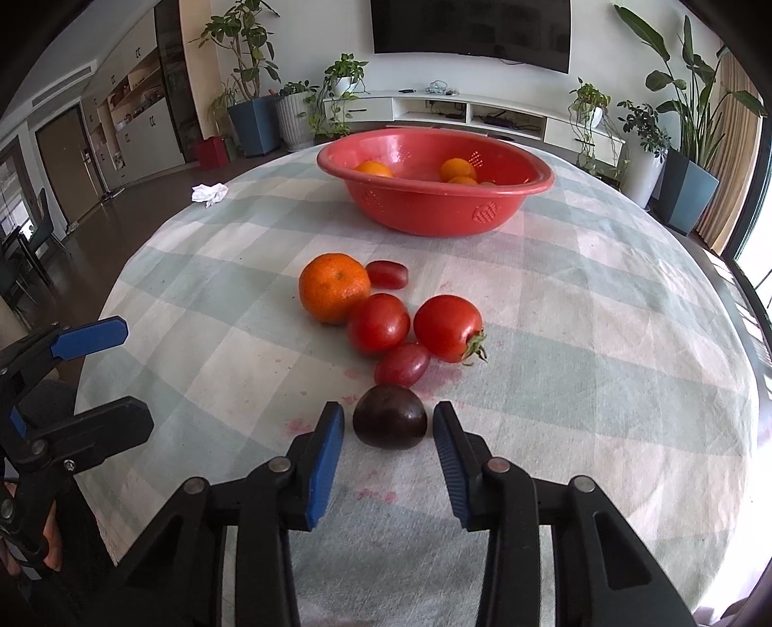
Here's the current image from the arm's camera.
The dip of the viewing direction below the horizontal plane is 48 deg.
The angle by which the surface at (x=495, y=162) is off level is 64 deg.
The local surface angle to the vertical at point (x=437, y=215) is 26 deg.
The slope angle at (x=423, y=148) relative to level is 64 deg.
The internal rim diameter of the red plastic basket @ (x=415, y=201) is 0.184 m.
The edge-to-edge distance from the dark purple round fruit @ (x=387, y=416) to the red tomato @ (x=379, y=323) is 0.023 m.
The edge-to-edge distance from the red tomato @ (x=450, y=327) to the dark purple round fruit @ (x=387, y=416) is 0.026 m.
